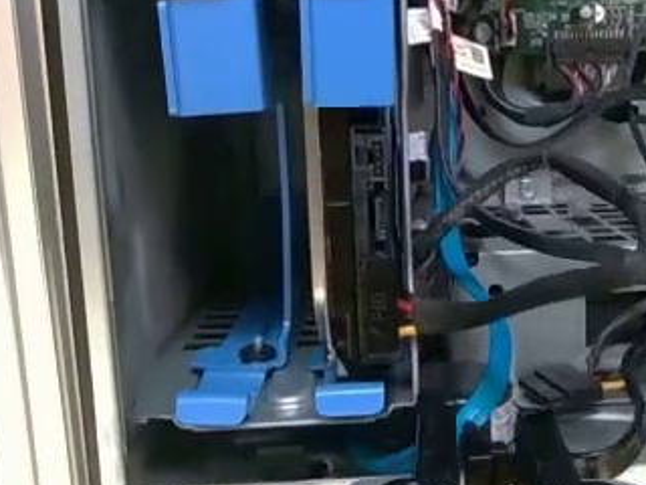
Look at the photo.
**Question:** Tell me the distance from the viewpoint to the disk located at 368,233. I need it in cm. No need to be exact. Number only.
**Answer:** 19

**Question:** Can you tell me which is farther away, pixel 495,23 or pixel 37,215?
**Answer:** pixel 37,215

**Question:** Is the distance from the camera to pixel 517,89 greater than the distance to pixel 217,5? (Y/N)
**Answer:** Y

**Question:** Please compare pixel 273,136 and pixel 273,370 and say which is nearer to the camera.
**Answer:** pixel 273,370

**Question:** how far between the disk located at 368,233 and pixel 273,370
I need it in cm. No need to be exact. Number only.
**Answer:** 5

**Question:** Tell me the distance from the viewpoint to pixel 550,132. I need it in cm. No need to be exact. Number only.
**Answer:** 32

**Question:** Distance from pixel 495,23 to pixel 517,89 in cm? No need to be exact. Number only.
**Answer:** 3

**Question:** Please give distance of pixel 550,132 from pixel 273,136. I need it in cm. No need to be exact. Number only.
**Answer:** 11

